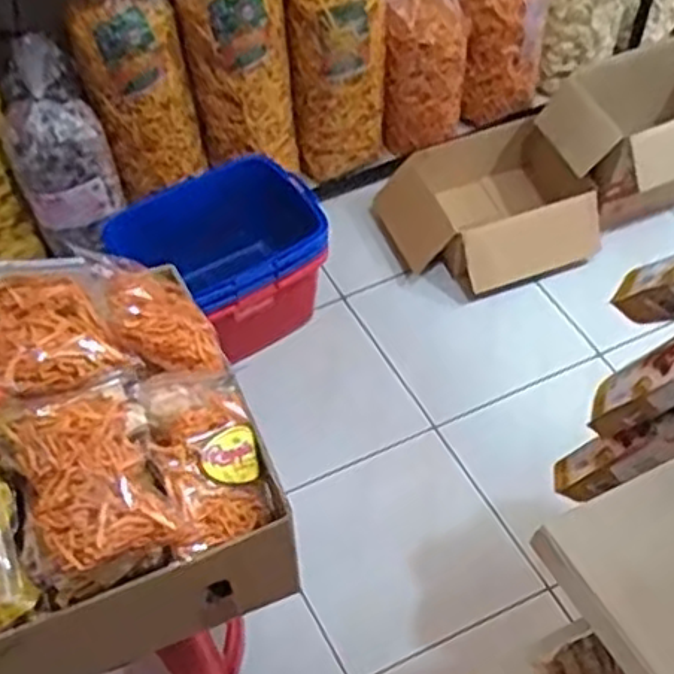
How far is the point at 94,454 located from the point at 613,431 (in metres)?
0.511

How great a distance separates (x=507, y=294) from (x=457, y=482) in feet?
1.870

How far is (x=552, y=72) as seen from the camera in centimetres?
237.3

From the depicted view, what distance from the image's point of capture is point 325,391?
201.6 cm

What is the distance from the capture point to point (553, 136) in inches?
86.90

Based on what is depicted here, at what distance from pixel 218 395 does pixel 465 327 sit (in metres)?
1.147

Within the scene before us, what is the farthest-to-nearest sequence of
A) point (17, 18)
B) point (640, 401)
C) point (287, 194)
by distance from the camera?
point (287, 194) > point (17, 18) > point (640, 401)

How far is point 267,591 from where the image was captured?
98.8cm

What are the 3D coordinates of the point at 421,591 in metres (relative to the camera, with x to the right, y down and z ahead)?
(0.161, 0.485, 1.569)

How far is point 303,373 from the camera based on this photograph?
203.5cm

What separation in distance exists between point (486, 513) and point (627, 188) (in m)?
0.924

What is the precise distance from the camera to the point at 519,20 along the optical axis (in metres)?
2.152

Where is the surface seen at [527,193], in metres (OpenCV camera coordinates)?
(0.466, -0.336, 2.241)

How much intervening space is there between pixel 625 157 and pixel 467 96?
0.425 metres

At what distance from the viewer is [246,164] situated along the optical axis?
1.892 m

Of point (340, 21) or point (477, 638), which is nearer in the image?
point (477, 638)

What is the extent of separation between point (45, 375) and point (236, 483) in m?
0.226

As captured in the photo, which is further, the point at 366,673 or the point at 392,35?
the point at 392,35

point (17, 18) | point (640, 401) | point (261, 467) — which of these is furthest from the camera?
point (17, 18)

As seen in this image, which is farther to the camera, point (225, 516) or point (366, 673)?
point (366, 673)

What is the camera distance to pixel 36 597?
808 mm

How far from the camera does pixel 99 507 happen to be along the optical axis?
77.6cm

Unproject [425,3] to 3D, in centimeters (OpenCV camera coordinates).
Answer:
(19.2, -71.8, 208.7)
